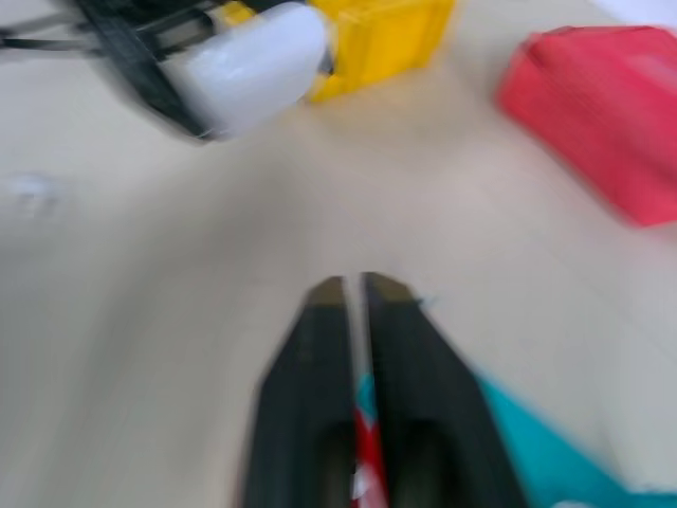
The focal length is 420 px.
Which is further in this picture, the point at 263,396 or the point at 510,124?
the point at 510,124

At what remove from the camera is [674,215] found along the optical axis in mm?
333

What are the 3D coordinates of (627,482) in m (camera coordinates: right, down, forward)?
(0.160, 0.125, 0.225)

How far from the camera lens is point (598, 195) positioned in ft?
1.171

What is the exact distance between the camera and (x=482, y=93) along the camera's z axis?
41.5cm

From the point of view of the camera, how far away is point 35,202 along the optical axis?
275 millimetres

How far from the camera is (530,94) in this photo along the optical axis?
386 mm

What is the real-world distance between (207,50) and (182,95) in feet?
0.056

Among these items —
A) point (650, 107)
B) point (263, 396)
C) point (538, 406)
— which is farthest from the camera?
point (650, 107)

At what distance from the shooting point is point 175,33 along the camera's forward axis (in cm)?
16.0

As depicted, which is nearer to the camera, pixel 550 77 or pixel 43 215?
pixel 43 215

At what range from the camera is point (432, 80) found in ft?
1.363

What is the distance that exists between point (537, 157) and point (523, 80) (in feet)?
0.252

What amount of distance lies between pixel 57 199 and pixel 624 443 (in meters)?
0.385

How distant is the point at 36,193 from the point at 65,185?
0.058 ft

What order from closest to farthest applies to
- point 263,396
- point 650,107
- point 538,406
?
point 263,396
point 538,406
point 650,107

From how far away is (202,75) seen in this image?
0.129 metres

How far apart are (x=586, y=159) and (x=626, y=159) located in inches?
1.19

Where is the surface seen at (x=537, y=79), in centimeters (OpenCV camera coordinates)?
(18.7, -15.9, 37.8)

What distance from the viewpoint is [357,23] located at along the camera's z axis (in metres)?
0.311

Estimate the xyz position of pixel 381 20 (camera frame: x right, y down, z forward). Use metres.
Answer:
(0.038, -0.184, 0.327)

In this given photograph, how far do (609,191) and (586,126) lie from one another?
60 millimetres

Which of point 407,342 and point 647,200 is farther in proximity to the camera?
point 647,200
